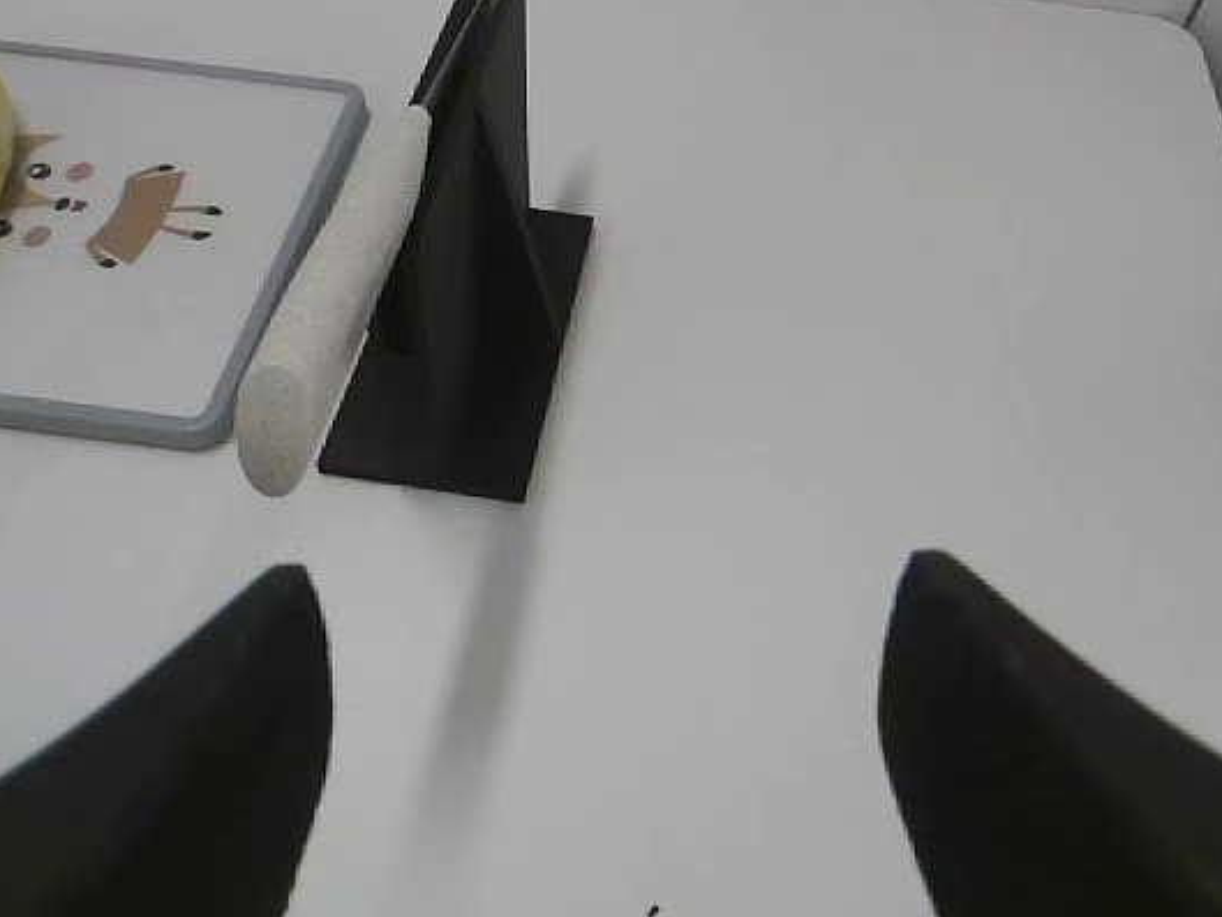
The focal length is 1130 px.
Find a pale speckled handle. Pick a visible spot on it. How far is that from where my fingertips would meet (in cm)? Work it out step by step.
Where the fingertips would meet: pixel (615, 652), depth ~ 12.1 cm
Pale speckled handle: pixel (301, 366), depth ~ 25.8 cm
Forward = object depth - fingertip depth = 25.8 - 12.1 = 13.7 cm
Right of the fingertips ~ -7.3 cm
Down from the fingertips ~ -3.6 cm
Distance = sqrt(forward**2 + right**2 + down**2) = sqrt(13.7**2 + (-7.3)**2 + (-3.6)**2) = 15.9 cm
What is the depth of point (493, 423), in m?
0.434
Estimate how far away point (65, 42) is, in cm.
57.4
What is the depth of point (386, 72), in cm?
57.5
